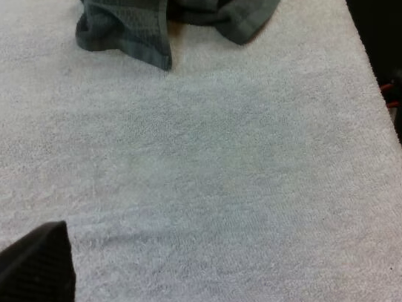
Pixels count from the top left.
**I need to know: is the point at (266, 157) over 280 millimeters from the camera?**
Yes

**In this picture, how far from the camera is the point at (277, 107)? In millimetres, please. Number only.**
442

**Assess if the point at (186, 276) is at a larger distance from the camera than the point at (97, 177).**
No

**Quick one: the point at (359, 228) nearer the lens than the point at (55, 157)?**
Yes

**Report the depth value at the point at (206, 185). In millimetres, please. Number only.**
395

